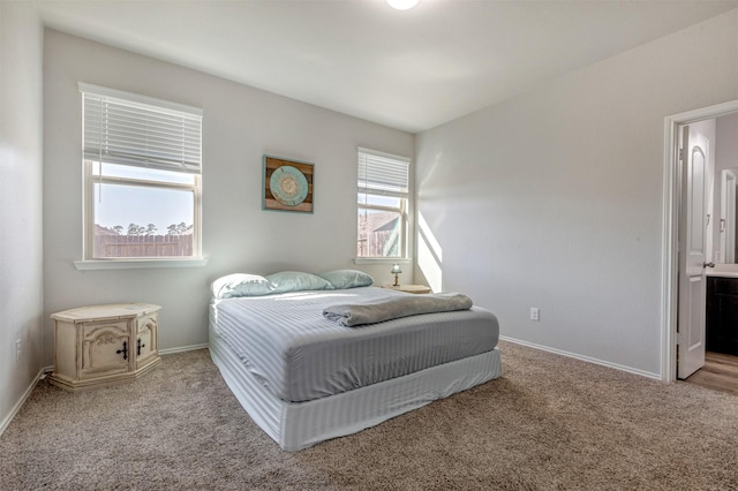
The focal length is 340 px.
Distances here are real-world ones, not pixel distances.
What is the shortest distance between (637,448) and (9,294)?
346 centimetres

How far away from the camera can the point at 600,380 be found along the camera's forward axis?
2.61 m

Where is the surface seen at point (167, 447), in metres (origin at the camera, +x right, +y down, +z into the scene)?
(-0.99, 1.00, 1.68)

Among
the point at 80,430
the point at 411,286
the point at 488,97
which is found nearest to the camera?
the point at 80,430

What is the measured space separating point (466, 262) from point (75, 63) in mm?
4177

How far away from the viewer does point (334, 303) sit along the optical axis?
2695mm

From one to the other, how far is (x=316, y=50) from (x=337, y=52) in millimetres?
173

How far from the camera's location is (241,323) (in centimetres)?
224

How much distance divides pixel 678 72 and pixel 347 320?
3073mm

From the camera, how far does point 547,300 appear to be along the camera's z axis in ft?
11.1

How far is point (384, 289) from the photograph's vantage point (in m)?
3.57

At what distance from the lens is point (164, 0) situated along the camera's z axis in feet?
7.56

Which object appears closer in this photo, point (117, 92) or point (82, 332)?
point (82, 332)

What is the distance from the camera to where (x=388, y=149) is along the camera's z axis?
4.70 m

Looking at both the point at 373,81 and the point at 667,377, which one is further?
the point at 373,81

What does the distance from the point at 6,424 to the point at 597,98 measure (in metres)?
4.71

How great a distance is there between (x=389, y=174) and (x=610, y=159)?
2.56 metres

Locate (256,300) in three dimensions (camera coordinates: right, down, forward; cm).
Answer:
(-92, 45, 279)

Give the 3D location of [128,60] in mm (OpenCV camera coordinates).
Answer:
(-2071, -1594, 2928)

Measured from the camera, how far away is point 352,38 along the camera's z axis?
268cm

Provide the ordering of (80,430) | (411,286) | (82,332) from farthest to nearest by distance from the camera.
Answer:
(411,286), (82,332), (80,430)

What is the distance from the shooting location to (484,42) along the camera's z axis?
8.84 ft
